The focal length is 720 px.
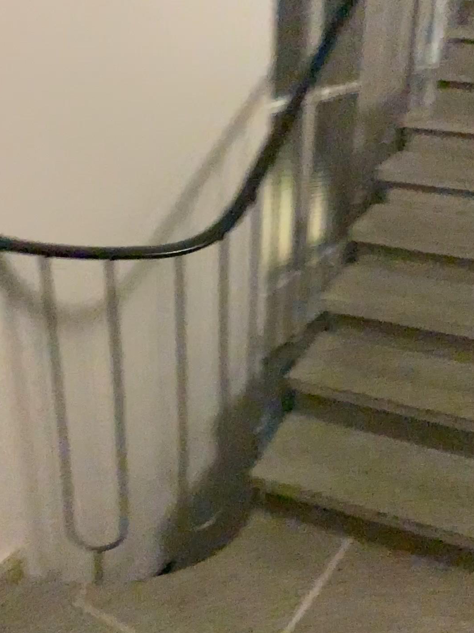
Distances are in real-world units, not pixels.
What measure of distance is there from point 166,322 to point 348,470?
0.73m

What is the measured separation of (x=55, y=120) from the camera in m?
1.66

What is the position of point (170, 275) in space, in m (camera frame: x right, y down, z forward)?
(-0.21, -0.13, 2.24)

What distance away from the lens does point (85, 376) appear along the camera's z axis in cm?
197

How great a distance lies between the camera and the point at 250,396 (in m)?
2.84

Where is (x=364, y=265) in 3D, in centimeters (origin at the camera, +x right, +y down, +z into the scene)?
(46, -18, 255)

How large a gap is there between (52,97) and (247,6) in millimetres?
897

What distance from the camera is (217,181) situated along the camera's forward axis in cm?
233

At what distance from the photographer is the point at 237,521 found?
2924 mm

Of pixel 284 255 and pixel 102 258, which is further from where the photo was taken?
pixel 284 255

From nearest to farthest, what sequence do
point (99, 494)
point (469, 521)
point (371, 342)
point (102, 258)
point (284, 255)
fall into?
point (102, 258) < point (469, 521) < point (99, 494) < point (371, 342) < point (284, 255)

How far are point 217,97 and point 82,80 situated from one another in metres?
0.61

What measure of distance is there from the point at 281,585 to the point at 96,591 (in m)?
0.48

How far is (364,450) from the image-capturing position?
217 centimetres

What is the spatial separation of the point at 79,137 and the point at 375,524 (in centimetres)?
131

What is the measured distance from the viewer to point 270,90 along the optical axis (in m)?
2.54

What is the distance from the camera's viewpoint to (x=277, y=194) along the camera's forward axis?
2.65m

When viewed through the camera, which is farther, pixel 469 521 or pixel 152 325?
pixel 152 325

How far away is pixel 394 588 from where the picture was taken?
1.87m

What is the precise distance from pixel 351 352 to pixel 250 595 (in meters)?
0.88

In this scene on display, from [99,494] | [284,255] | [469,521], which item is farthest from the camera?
[284,255]

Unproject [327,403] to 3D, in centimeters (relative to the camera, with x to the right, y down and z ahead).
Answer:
(30, 29, 238)

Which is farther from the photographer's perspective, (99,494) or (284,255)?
(284,255)
